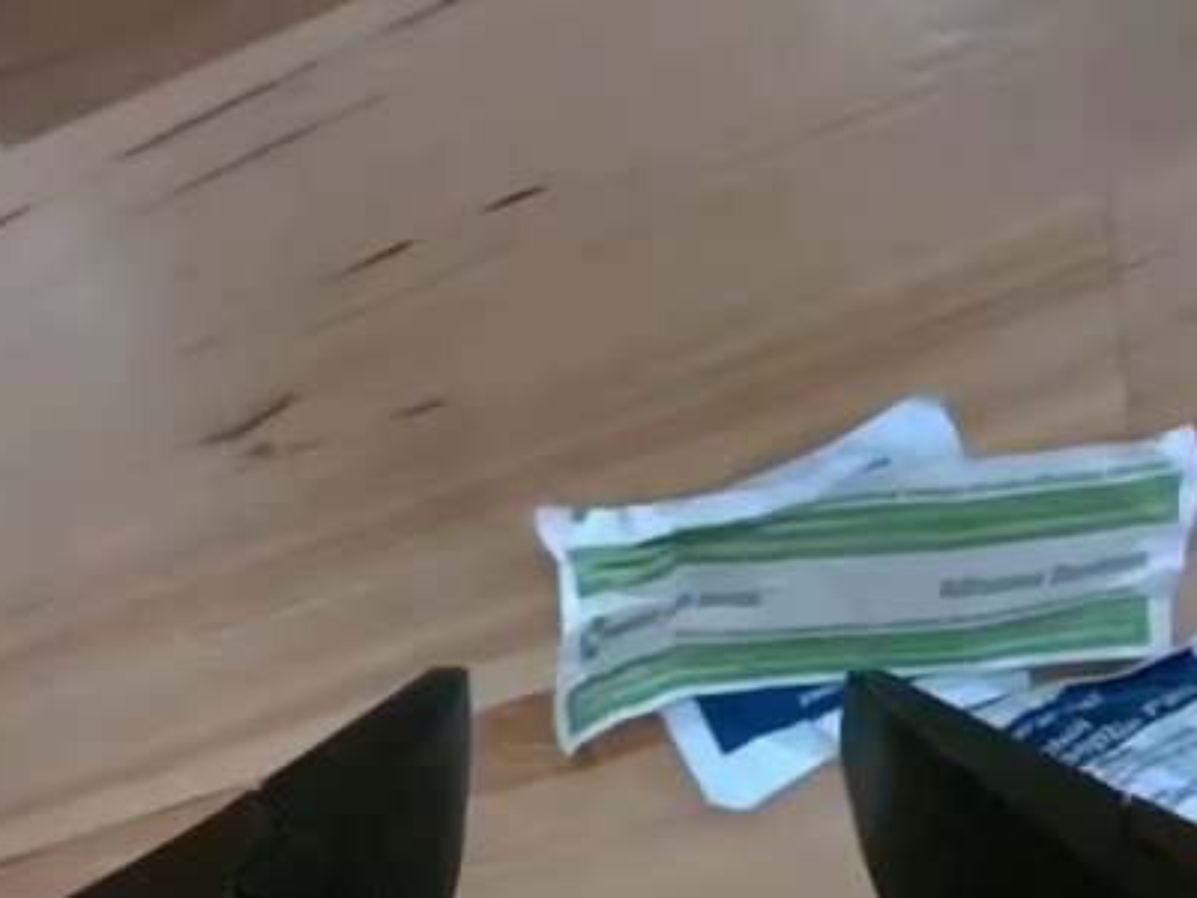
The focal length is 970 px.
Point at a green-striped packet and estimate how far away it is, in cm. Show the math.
Position in the image: (872, 576)
Endpoints: (567, 631), (1185, 540)
Apparent size = √((1185 - 567)² + (631 - 540)²) = 625 px
Physical size ≈ 8.7 cm
Depth = focal length · physical size / apparent size = 970 · 8.7 / 625 = 13.5 cm
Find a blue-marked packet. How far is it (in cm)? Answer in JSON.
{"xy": [1096, 728], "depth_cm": 14.6}
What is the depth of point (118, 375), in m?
0.12
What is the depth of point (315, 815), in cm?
6.8
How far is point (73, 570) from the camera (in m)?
0.13
